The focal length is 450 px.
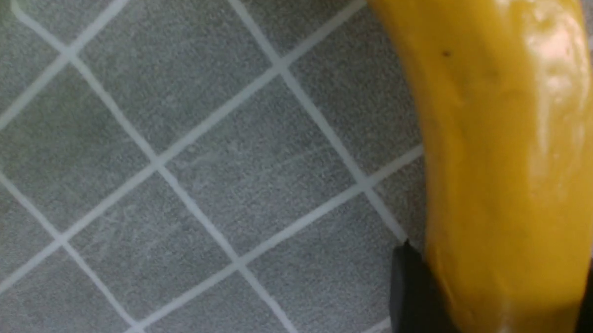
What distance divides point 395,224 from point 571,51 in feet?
0.20

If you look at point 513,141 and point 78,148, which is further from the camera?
point 78,148

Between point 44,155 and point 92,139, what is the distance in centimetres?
1.9

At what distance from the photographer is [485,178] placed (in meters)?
0.08

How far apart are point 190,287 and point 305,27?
89 mm

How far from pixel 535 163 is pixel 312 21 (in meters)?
0.06

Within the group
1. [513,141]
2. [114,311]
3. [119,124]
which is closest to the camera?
[513,141]

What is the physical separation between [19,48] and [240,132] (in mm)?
69

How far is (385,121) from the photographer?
0.11 m

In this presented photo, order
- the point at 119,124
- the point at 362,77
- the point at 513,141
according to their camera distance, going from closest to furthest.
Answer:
the point at 513,141 → the point at 362,77 → the point at 119,124

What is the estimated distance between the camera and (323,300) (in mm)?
135

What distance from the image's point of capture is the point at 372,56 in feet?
0.36

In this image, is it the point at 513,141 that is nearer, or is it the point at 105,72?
the point at 513,141

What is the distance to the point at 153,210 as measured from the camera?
5.46 inches

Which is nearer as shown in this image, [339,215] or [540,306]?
[540,306]

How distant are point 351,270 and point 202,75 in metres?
0.07

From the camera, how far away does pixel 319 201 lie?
0.12 m

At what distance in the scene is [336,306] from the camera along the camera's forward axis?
0.13 metres

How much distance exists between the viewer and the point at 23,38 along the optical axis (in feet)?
0.42

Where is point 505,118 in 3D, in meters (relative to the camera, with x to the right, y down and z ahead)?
(0.037, -0.009, 0.079)

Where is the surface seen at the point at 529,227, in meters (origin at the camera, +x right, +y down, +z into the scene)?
(0.043, 0.011, 0.082)

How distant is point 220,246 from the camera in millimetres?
137

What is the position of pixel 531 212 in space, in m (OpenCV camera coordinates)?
(0.043, 0.008, 0.082)
